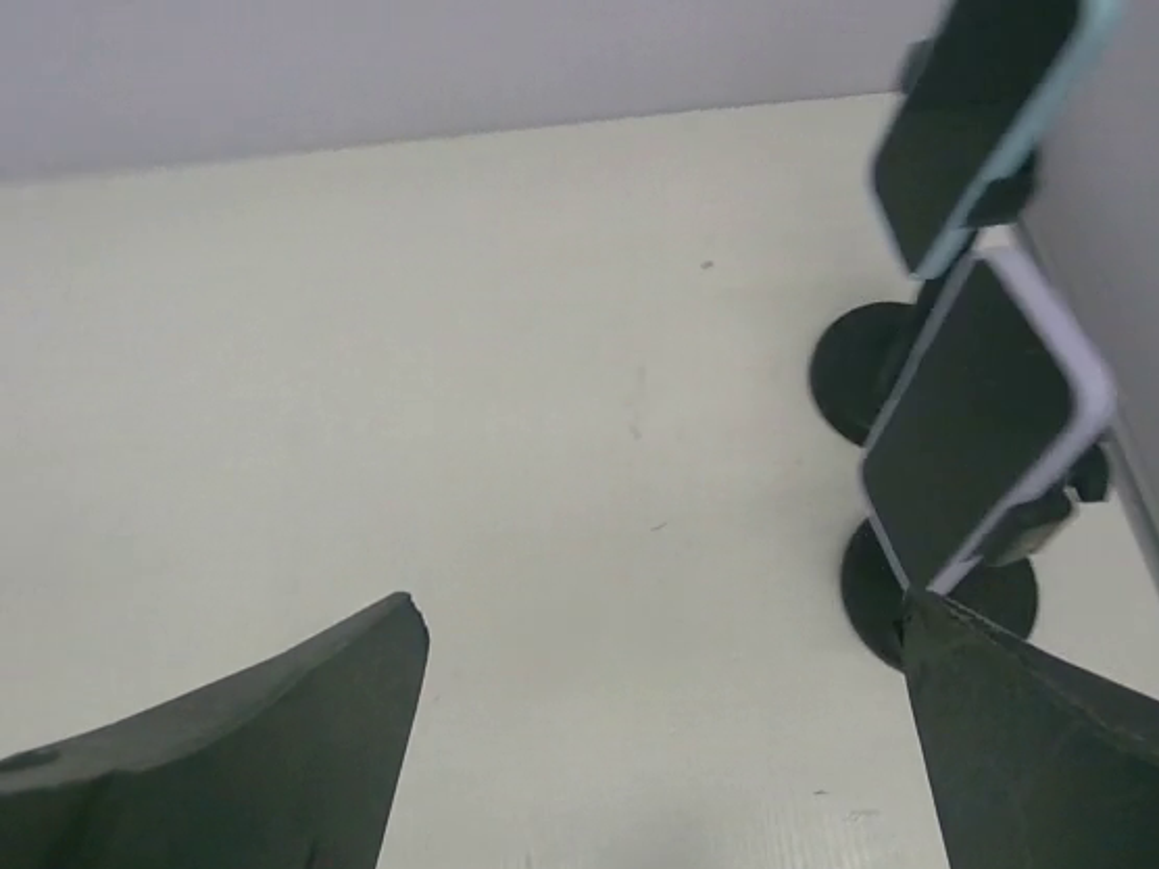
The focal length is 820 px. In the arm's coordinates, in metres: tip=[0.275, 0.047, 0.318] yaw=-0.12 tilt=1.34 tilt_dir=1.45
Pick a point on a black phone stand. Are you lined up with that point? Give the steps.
Black phone stand: at (997, 588)
Spot straight below the gripper: (671, 801)
Error right in the image ≈ 0.182 m
Error up in the image ≈ 0.110 m
Image right, in the arm's axes = (cos(yaw), sin(yaw)) = (cos(-0.12), sin(-0.12)) = (0.993, -0.120)
Image up, in the arm's axes = (-sin(yaw), cos(yaw)) = (0.120, 0.993)
Move = error right × image right + error up × image up = 0.182 × (0.993, -0.120) + 0.110 × (0.120, 0.993) = (0.194, 0.087) m
Goal = tip + move = (0.275, 0.047) + (0.194, 0.087) = (0.469, 0.134) m
Distance to move = √(0.194² + 0.087²) = 0.213 m
Lined up (within 0.02 m)? 0.213 ≥ 0.02, so no
